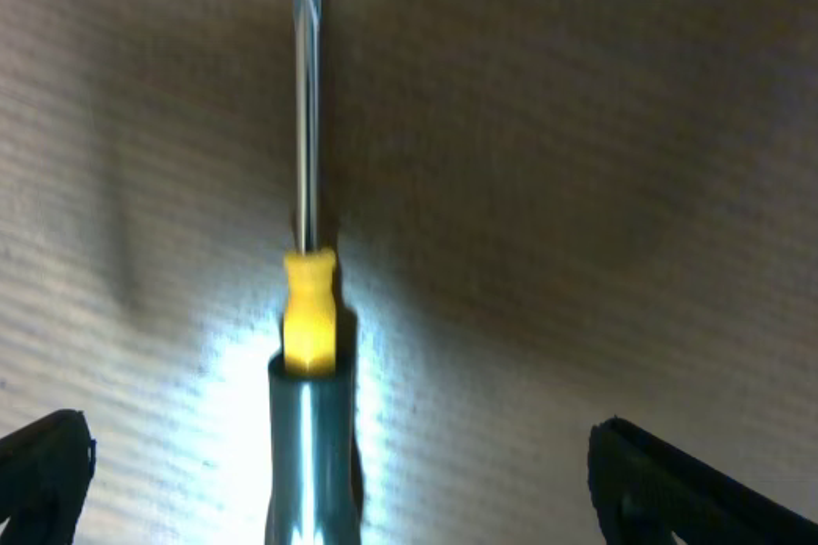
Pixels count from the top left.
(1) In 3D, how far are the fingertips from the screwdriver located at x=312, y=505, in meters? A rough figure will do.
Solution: Approximately 0.03 m.
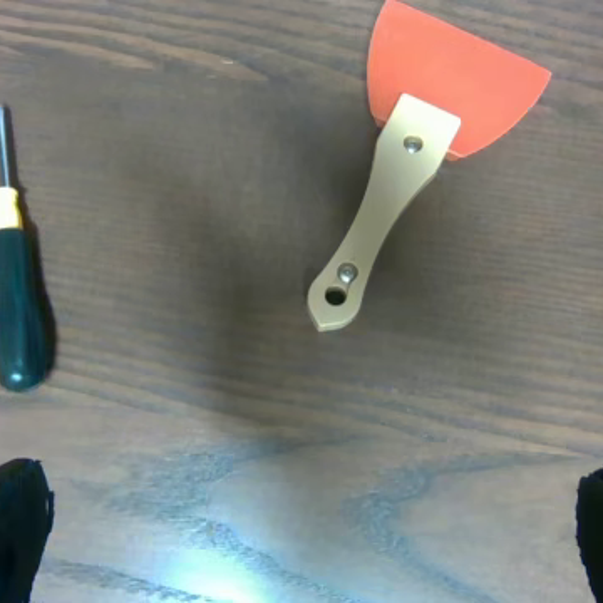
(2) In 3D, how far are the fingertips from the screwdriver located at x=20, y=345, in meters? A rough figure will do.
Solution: Approximately 0.20 m.
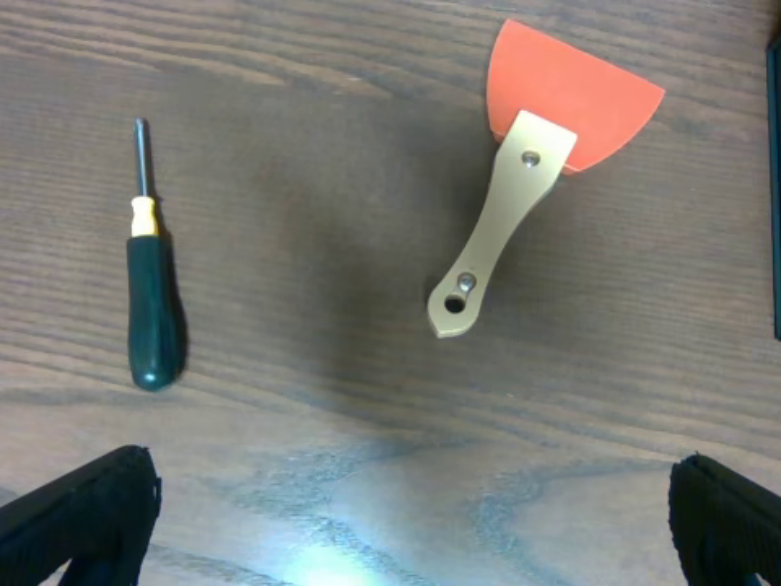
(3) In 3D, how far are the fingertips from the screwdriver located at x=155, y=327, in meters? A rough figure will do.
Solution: Approximately 0.20 m.
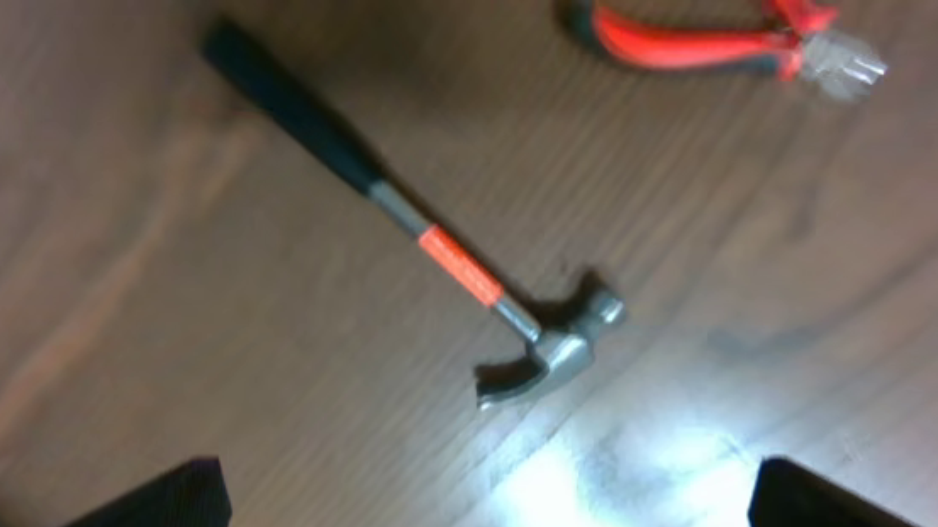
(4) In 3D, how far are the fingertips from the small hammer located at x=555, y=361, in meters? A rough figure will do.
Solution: Approximately 0.13 m.
